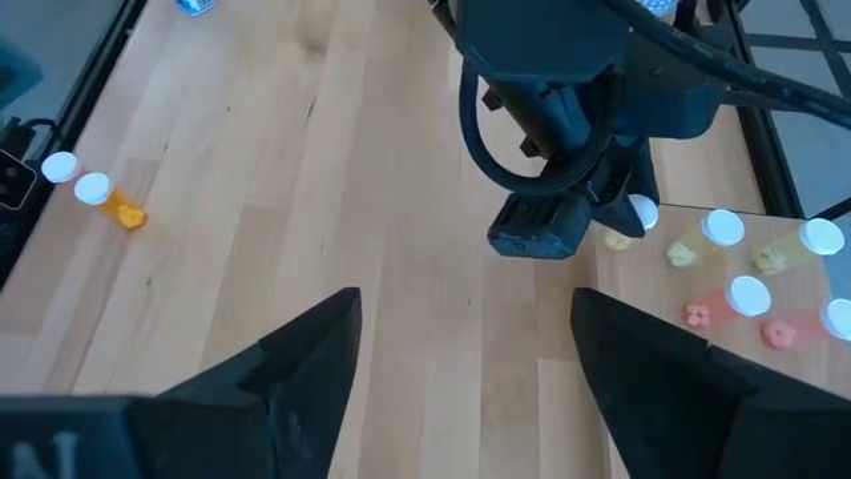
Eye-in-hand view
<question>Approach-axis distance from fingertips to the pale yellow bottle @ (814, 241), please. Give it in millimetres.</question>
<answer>Approximately 192 millimetres.</answer>
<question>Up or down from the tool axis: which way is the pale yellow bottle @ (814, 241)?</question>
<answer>Down.</answer>
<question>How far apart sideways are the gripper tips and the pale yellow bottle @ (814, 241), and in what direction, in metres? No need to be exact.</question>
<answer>Right: 0.27 metres.</answer>
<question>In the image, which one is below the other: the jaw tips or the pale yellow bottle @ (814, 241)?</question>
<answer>The jaw tips.</answer>
